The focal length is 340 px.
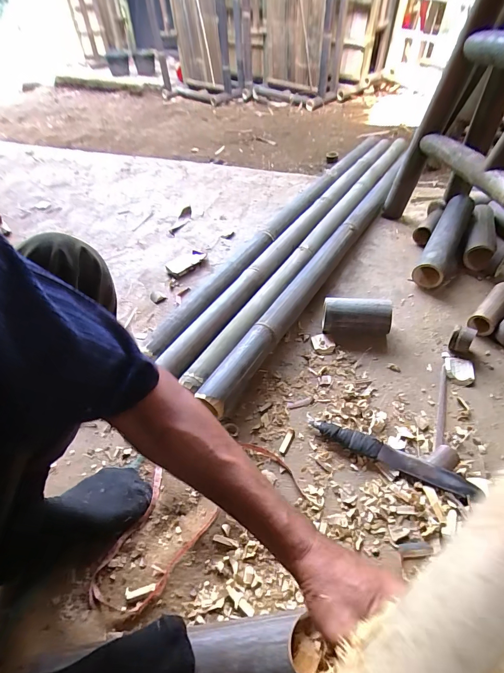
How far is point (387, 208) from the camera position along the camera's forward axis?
1075mm

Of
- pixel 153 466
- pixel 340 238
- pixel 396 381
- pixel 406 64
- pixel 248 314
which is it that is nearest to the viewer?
pixel 153 466

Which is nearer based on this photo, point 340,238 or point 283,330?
point 283,330

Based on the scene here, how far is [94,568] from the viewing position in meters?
0.484

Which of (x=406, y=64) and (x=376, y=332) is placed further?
(x=406, y=64)

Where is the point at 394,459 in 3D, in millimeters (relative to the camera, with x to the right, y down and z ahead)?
(236, 204, 556)

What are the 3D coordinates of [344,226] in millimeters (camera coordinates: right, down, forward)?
(265, -314, 958)

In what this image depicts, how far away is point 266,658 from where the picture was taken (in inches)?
14.14

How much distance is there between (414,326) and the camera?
766 millimetres

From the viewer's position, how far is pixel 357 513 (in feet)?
1.691

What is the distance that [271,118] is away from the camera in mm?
2046

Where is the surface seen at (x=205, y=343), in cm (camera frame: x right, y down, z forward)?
(-9.6, 1.4, 69.0)

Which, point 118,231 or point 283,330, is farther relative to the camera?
point 118,231

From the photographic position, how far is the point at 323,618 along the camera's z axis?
26.5 cm

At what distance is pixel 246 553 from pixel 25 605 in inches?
11.97

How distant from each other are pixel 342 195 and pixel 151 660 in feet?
3.944

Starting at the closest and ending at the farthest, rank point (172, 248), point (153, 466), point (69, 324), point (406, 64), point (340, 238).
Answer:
point (69, 324), point (153, 466), point (340, 238), point (172, 248), point (406, 64)

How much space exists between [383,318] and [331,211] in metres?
0.511

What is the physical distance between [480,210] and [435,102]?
0.328 m

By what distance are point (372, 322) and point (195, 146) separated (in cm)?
184.0

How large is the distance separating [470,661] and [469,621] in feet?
0.045

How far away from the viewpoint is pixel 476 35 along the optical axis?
747 millimetres

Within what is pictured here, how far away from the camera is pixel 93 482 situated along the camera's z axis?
542 mm
